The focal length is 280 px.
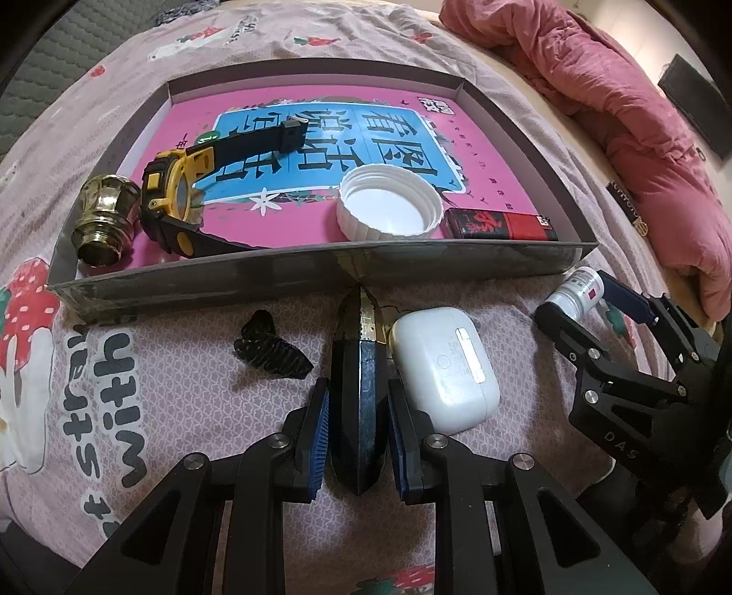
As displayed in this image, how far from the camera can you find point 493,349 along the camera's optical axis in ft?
0.449

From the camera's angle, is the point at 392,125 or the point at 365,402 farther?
the point at 392,125

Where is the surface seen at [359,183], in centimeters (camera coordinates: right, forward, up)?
(-0.1, 13.1, 6.5)

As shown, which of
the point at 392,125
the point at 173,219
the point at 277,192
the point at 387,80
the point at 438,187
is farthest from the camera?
the point at 387,80

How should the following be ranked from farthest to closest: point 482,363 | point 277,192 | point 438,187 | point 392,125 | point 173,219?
point 392,125 > point 438,187 > point 277,192 > point 482,363 > point 173,219

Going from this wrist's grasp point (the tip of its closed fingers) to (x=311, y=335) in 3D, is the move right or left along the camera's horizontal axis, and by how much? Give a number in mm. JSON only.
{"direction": "left", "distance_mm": 22}

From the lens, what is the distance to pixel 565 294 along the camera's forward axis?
0.450 ft

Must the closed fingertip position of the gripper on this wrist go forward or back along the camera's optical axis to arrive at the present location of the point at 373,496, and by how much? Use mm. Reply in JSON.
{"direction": "back", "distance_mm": 31}

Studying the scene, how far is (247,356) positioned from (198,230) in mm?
53

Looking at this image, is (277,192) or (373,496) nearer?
(373,496)

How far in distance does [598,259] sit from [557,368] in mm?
132

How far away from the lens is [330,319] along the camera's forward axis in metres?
0.128

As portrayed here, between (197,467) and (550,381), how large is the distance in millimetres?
171

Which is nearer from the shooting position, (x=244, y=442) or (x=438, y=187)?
(x=244, y=442)

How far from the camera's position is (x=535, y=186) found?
0.549 ft

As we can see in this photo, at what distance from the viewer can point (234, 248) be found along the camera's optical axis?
0.095m

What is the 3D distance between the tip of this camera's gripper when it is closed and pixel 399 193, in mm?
98

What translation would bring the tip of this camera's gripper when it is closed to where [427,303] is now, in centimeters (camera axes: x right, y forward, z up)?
(3.3, 0.9, 4.0)

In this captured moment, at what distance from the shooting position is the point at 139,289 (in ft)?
0.290

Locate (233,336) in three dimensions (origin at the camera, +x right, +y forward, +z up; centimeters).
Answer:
(-5.7, 11.6, -1.0)

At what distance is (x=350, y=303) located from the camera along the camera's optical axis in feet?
0.399

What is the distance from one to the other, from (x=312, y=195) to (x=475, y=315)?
108mm

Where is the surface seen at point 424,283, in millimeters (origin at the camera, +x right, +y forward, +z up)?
(31, 139, 15)

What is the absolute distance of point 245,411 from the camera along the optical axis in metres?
0.106

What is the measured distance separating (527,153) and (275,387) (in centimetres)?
23.8

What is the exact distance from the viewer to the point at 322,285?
0.119m

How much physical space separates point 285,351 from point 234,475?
55 mm
